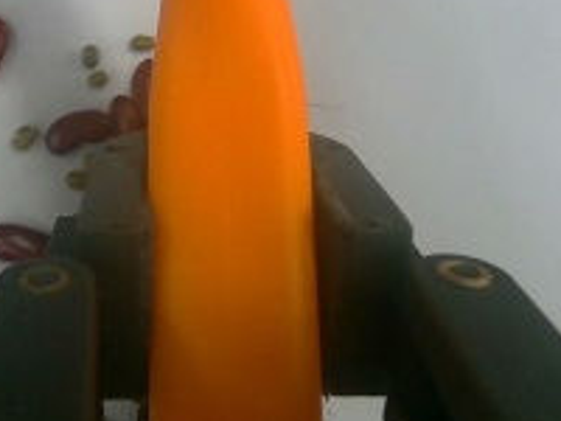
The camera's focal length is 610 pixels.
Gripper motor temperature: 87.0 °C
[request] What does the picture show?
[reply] A dark gripper holds a smooth orange object above a pale surface with reddish-brown beans and small greenish beans scattered on the left.
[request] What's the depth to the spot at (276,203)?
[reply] 7.5 centimetres
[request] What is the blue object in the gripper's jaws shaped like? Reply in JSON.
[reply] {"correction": "The object in the jaws is orange, not blue", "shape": "long and smooth"}
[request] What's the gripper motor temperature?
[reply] 87.0 °C
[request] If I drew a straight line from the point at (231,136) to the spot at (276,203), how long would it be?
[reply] 1.0 centimetres
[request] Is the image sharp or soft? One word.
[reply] Soft
